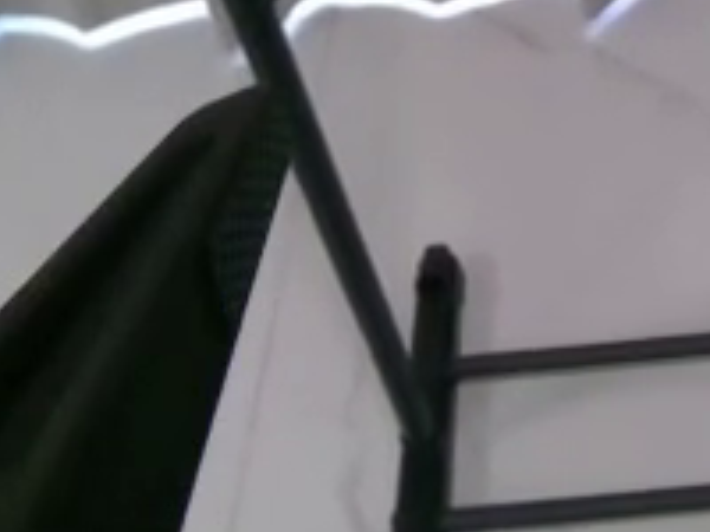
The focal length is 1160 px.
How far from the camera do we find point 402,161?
3.986 ft

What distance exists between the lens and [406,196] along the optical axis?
46.37 inches

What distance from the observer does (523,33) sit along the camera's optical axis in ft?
4.27

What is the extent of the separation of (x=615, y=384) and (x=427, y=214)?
0.29 meters

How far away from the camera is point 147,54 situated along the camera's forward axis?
1.45 meters

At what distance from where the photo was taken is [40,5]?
4.872 ft

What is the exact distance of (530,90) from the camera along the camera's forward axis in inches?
48.68

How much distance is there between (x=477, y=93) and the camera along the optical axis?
1.25 m

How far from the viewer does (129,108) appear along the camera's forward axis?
1.39 m

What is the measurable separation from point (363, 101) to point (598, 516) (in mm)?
585

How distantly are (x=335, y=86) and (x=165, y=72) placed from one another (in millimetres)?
227

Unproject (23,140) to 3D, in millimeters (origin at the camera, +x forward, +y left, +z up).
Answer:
(1390, 356, 145)

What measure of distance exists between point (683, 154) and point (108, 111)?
2.177ft

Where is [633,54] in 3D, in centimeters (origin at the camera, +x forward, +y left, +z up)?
(123.4, -31.1, 23.5)

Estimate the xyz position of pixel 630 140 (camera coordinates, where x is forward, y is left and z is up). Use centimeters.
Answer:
(114.8, -28.4, 12.8)

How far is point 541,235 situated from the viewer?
109.4 centimetres

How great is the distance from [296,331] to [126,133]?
1.256ft
